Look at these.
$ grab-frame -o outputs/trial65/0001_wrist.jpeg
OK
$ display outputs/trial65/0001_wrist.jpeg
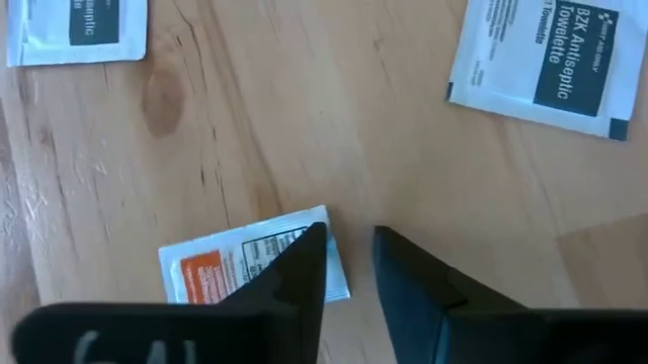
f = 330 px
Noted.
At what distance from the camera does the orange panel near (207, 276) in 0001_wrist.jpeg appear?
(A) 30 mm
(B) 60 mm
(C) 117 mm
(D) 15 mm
(C)
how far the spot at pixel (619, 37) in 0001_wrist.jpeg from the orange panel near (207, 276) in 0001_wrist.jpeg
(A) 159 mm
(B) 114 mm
(A)
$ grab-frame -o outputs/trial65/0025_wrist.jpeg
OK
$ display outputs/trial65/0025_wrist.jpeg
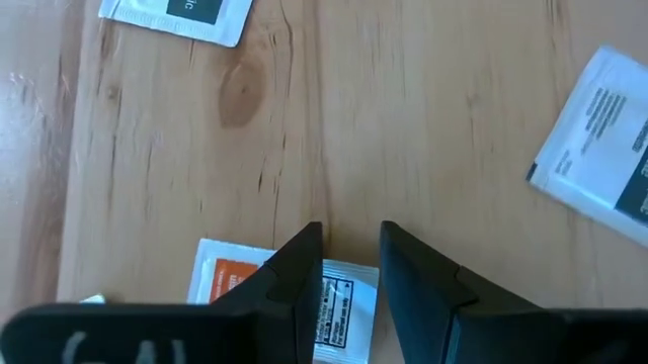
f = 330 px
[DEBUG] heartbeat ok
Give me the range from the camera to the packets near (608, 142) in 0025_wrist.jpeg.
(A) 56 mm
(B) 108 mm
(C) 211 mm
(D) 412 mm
(B)
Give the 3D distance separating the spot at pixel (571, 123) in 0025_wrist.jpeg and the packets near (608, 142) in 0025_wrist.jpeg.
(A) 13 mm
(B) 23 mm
(A)
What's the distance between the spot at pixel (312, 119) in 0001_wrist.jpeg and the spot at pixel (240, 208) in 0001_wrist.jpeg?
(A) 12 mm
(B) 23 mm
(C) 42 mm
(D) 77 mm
(C)
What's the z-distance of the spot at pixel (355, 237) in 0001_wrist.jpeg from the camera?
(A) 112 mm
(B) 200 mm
(A)
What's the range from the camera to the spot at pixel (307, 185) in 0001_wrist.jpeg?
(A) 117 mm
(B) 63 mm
(A)
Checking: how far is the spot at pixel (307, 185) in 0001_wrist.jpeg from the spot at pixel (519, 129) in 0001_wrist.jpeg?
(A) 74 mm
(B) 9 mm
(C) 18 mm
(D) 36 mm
(A)
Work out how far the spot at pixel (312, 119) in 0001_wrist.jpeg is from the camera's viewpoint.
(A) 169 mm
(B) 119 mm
(B)
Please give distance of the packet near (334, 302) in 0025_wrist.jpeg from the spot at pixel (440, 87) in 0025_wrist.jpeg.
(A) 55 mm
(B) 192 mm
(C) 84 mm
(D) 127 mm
(C)
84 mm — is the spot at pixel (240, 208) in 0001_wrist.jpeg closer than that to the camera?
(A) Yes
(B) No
(B)
